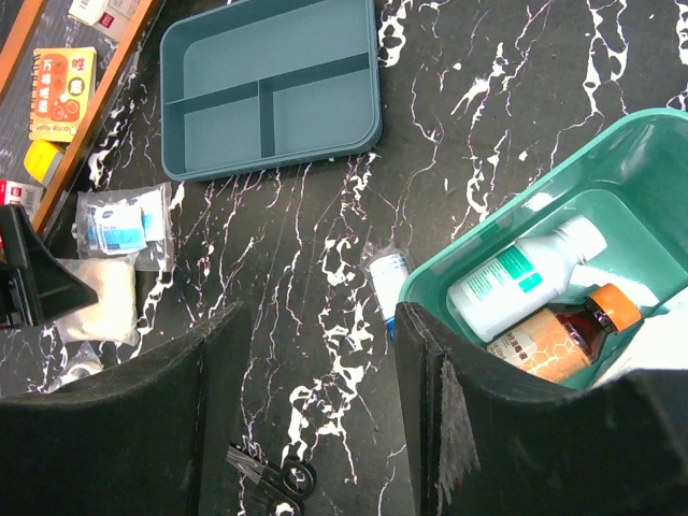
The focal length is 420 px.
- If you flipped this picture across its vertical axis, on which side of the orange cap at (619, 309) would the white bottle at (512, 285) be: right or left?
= right
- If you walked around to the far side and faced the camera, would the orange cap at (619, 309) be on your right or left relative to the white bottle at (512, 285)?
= left
